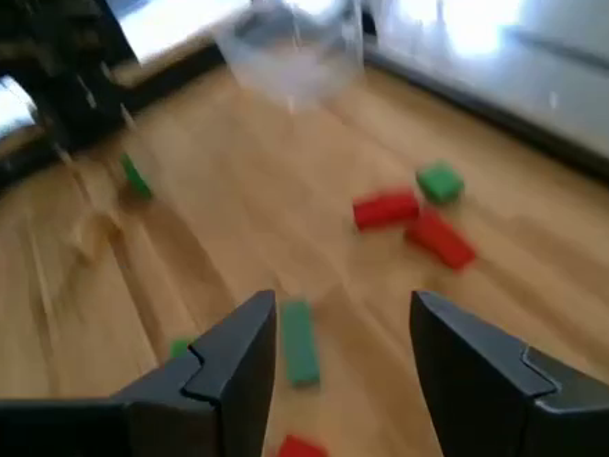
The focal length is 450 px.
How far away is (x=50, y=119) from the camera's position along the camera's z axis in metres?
0.657

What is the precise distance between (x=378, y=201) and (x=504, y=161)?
135 mm

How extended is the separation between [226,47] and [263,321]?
2.078 feet

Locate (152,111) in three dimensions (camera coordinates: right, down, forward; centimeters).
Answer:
(-23.5, -18.2, 69.6)

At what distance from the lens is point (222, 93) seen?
674 millimetres

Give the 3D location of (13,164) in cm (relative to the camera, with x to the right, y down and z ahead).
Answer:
(-43.1, -9.5, 65.9)

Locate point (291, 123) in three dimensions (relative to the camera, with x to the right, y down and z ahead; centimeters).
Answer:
(-1.7, -13.5, 58.0)

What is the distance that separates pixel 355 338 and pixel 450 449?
291mm

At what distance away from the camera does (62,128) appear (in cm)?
65.8

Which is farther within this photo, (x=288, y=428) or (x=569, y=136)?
(x=569, y=136)

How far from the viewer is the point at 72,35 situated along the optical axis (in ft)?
1.552

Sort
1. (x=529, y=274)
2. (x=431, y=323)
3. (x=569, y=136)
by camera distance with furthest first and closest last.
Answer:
(x=569, y=136), (x=529, y=274), (x=431, y=323)

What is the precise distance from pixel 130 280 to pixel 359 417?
0.282m

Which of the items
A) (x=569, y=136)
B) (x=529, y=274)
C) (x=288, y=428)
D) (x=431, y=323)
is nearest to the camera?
(x=431, y=323)

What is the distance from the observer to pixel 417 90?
0.557 m

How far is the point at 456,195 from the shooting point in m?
0.437

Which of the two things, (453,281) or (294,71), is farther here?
(294,71)

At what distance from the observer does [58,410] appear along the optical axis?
36 millimetres

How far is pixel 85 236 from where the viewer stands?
51.1 cm

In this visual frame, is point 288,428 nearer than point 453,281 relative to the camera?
Yes

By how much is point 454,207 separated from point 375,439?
226 mm

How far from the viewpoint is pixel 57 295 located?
19.30 inches
